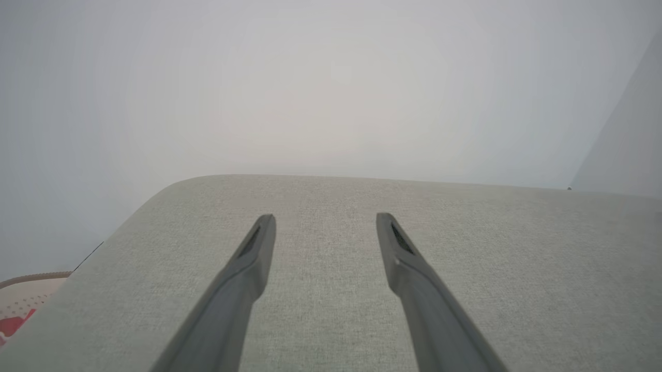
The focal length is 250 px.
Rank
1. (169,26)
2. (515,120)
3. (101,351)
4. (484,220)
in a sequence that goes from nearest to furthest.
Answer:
(101,351) < (484,220) < (169,26) < (515,120)

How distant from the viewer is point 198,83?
51.9cm

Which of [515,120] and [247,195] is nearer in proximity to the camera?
[247,195]

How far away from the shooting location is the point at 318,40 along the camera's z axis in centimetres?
48.9

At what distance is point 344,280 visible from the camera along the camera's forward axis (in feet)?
0.837

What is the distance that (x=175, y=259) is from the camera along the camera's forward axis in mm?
277

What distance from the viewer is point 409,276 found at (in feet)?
0.251

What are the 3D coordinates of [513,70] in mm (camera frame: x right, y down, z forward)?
(406, -241, 544)

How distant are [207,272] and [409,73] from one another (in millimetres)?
514

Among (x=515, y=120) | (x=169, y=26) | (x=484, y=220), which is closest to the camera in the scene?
(x=484, y=220)

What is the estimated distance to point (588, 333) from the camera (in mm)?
209

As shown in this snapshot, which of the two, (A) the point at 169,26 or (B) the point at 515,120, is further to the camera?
(B) the point at 515,120

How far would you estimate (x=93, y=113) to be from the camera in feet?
1.734

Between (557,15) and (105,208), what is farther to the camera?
(105,208)

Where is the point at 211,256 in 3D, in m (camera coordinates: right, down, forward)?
(-0.131, 0.086, 0.282)

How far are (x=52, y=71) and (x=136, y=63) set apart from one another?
17.5 cm

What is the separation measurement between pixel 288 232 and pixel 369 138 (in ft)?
1.172

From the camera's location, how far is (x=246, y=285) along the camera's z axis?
7.4cm

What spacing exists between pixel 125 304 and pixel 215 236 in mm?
106

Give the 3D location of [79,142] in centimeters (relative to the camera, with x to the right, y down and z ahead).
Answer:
(-57.2, -8.4, 56.0)

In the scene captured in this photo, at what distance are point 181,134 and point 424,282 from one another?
62.8 cm

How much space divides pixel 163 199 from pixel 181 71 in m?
0.275

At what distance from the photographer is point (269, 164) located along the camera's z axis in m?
0.615
